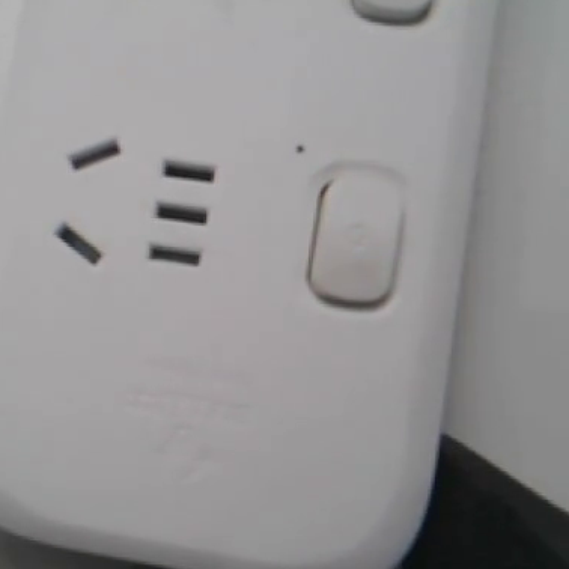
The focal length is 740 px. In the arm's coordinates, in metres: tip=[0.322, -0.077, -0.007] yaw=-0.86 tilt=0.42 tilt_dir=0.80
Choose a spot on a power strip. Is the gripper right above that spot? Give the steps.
Power strip: pixel (202, 372)
Where the gripper would land: (194, 519)
Offset right in the picture ≈ 0.002 m
Offset up in the picture ≈ 0.024 m
Picture right, in the arm's axes = (cos(yaw), sin(yaw)) = (cos(-0.86), sin(-0.86)) = (0.652, -0.758)
Picture up, in the arm's axes = (-sin(yaw), cos(yaw)) = (0.758, 0.652)
Move = offset right * picture right + offset up * picture up = 0.002 * (0.652, -0.758) + 0.024 * (0.758, 0.652) = (0.019, 0.014) m
Goal = tip + move = (0.322, -0.077) + (0.019, 0.014) = (0.341, -0.063) m
Length of the move = sqrt(0.019^2 + 0.014^2) = 0.024 m
Lined up (within 0.02 m)? 0.024 >= 0.02, so no
